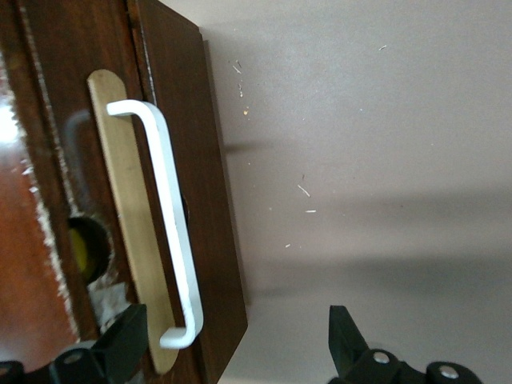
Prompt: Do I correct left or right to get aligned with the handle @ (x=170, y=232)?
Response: Left, I think.

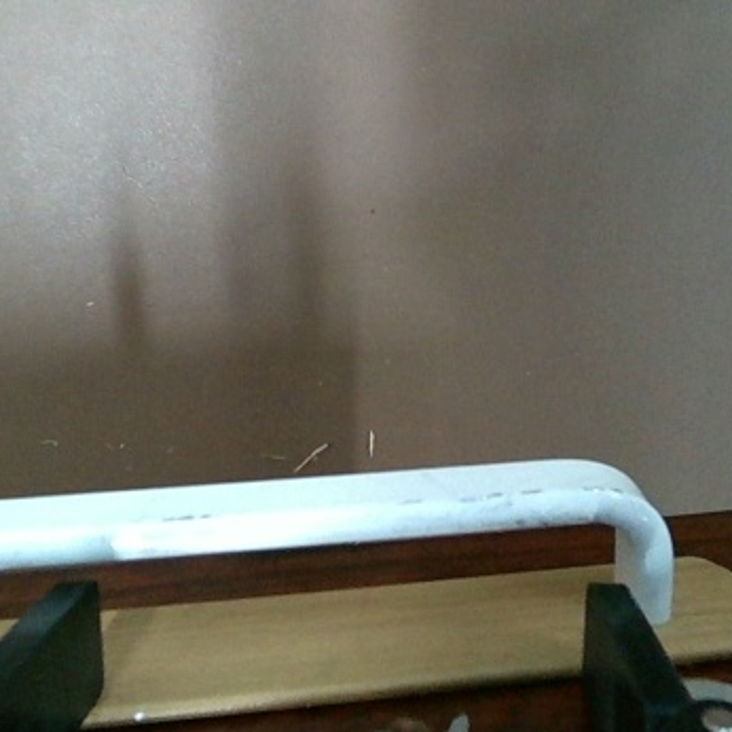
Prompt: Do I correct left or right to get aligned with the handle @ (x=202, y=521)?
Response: Left, I think.

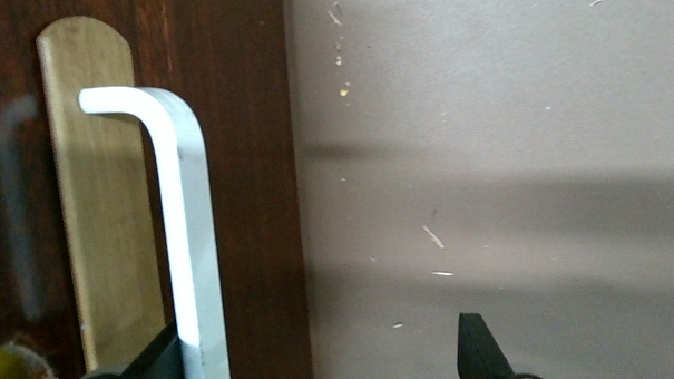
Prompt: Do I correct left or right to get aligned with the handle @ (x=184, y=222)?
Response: Left, I think.

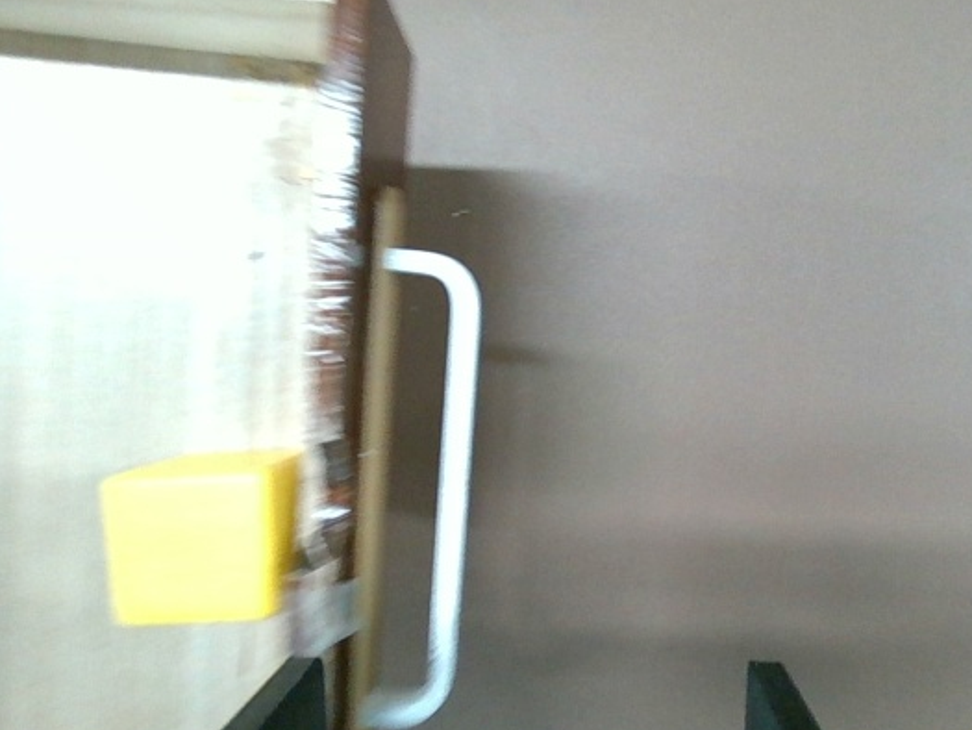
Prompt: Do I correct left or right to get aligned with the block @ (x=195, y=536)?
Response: Left, I think.

